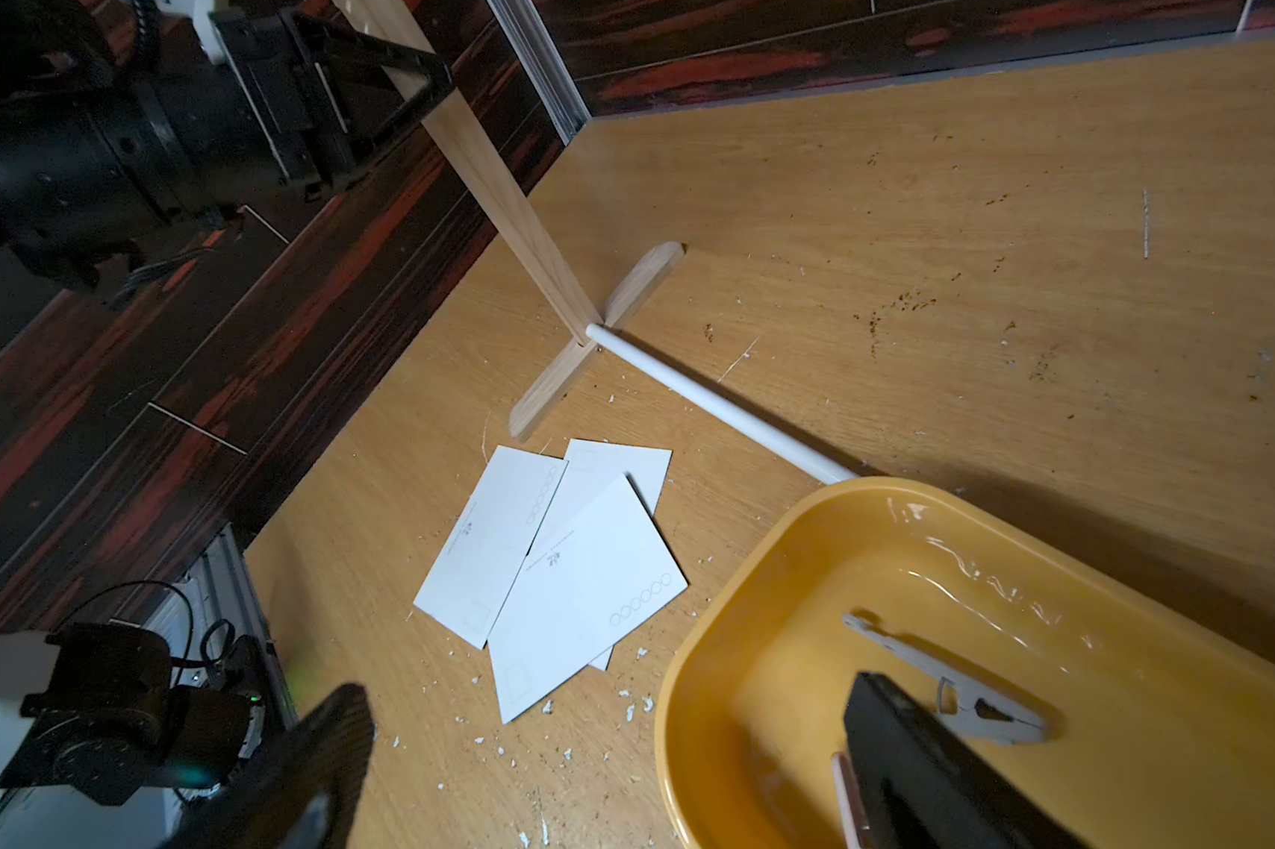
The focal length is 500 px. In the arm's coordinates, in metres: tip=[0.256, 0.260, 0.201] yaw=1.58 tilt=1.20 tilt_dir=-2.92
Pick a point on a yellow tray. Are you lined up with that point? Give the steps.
Yellow tray: at (1167, 768)
Going straight down, the gripper lands at: (806, 795)
Error right in the picture: about 0.125 m
Error up in the picture: about 0.003 m
Picture right, in the arm's axes = (cos(yaw), sin(yaw)) = (cos(1.58), sin(1.58)) = (-0.009, 1.000)
Picture up, in the arm's axes = (-sin(yaw), cos(yaw)) = (-1.000, -0.009)
Move = error right * picture right + error up * picture up = 0.125 * (-0.009, 1.000) + 0.003 * (-1.000, -0.009) = (-0.004, 0.125) m
New position = tip + move = (0.256, 0.260) + (-0.004, 0.125) = (0.252, 0.385) m
Length of the move = sqrt((-0.004)^2 + 0.125^2) = 0.125 m
Lined up (within 0.02 m)? 0.125 >= 0.02, so no
